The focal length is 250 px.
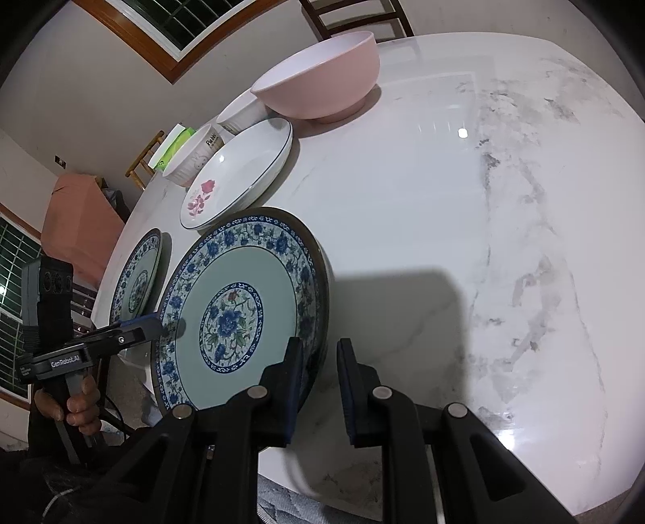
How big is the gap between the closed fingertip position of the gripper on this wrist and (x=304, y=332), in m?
0.013

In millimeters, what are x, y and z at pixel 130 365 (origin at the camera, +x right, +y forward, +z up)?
(-268, 262, -124)

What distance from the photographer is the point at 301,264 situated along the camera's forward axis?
0.505 ft

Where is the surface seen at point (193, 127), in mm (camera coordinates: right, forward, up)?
(-766, 1172, 934)

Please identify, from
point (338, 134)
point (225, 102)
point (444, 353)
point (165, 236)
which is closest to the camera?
point (444, 353)

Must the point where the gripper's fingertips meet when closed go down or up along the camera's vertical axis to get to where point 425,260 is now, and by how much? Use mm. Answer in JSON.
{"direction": "up", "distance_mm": 47}

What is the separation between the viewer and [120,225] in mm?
1729

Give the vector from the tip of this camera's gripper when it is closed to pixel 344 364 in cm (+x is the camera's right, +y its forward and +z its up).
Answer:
(1.0, -3.3, 0.2)

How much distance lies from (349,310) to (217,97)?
1.420 metres

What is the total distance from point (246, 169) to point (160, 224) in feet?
0.769

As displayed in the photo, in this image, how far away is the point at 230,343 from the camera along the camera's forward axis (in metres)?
0.170

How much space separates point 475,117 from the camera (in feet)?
0.497

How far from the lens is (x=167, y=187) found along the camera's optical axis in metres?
0.487

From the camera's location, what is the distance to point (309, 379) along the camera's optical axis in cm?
11.3

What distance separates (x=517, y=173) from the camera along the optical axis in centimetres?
11.7

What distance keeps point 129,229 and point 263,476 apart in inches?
29.86

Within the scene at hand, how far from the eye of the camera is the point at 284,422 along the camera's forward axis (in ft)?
0.218

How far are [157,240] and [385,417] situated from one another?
388mm

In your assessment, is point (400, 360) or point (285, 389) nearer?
point (285, 389)

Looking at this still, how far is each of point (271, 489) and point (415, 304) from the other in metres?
0.148

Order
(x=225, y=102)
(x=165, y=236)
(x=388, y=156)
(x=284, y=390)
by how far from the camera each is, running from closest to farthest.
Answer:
(x=284, y=390) → (x=388, y=156) → (x=165, y=236) → (x=225, y=102)

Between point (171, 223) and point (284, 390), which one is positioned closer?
point (284, 390)

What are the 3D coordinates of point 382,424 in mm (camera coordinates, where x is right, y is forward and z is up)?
(20, 66, -46)

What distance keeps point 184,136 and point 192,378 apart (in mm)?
557

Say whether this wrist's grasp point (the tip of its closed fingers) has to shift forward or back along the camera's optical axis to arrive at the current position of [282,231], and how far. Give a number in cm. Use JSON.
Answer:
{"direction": "forward", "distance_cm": 4.3}

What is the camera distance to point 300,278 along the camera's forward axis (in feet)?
0.500

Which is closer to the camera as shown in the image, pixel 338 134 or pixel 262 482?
pixel 262 482
